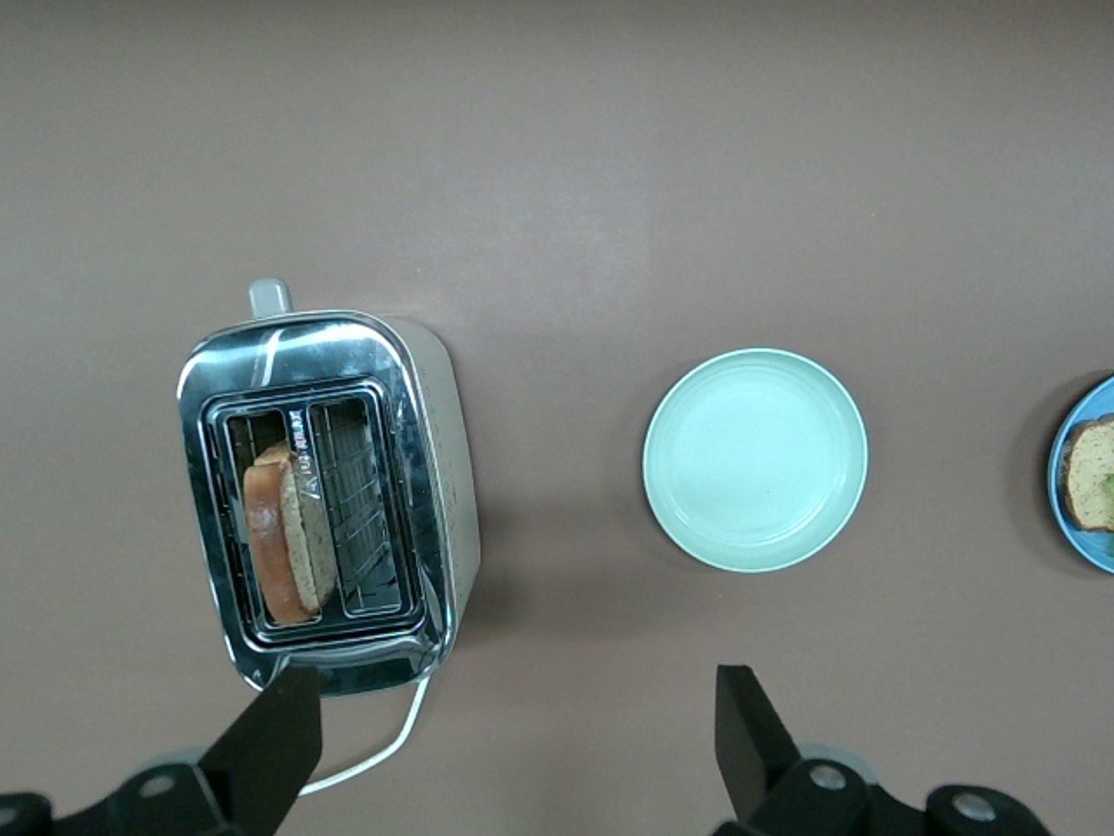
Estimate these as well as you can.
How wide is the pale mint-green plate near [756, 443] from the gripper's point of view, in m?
0.198 m
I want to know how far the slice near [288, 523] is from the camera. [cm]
38.9 cm
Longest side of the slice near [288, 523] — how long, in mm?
106 mm
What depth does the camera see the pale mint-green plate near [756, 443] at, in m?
0.601 m
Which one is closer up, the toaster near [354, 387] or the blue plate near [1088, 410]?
the toaster
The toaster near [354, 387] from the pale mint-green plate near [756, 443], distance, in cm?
35.6 cm
